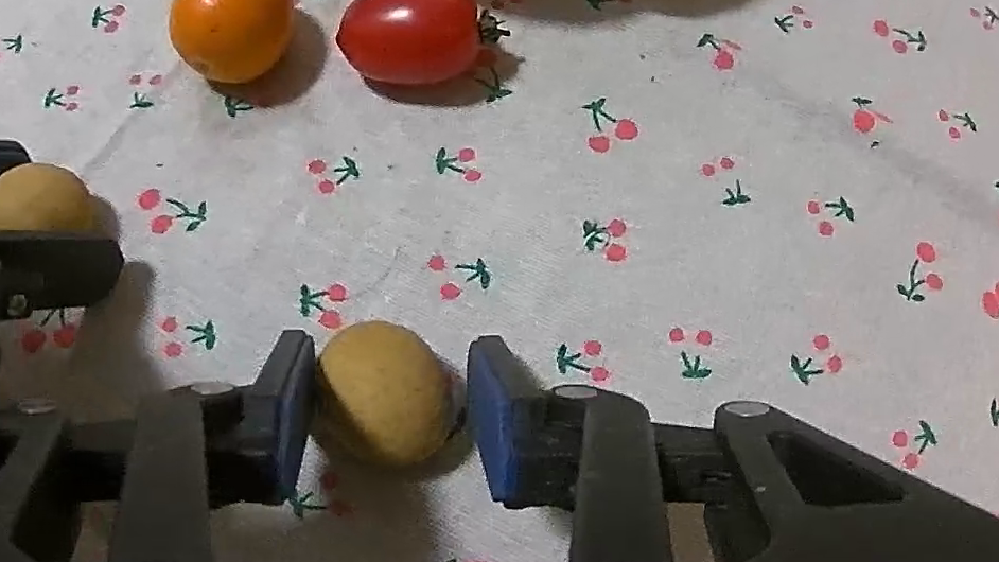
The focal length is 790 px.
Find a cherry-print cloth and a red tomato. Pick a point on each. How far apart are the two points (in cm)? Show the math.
Cherry-print cloth: pixel (872, 147), depth: about 19.2 cm
Red tomato: pixel (407, 28), depth: about 19.7 cm
Difference across the image: about 13.4 cm
Depth difference = 19.7 - 19.2 = 0.5 cm
Straight-line distance = sqrt(difference across the image^2 + depth difference^2) = sqrt(13.4^2 + 0.5^2) = 13.4 cm
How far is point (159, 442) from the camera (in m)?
0.083
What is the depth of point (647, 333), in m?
0.175
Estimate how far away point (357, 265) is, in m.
0.190
